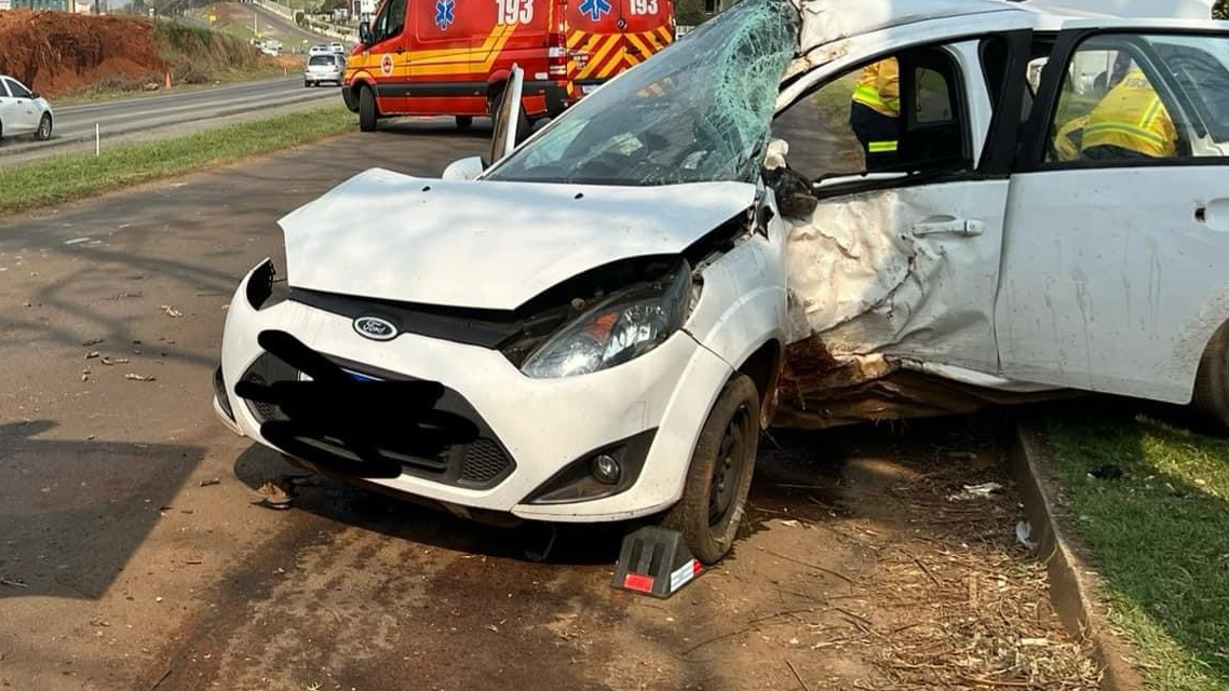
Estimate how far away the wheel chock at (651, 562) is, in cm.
400.0
